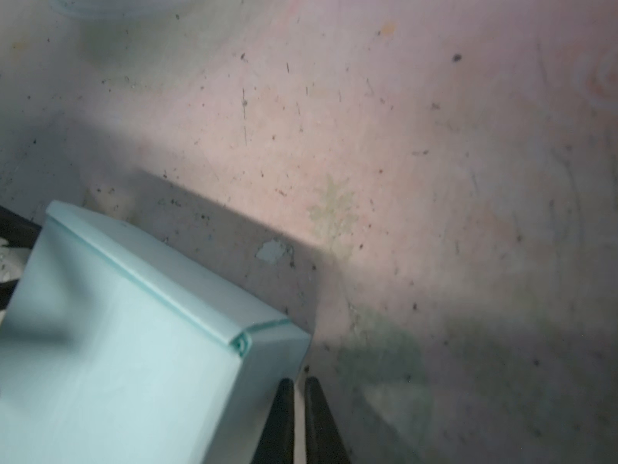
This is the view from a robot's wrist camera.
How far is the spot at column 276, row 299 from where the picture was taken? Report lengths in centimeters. 11.2 cm
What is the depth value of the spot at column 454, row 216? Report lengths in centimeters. 10.1 cm
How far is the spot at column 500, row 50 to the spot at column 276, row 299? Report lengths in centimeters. 12.9 cm
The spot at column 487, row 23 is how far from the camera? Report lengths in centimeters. 11.2 cm
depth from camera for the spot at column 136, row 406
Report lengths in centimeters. 7.4 cm
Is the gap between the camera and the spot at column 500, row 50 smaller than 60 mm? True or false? false
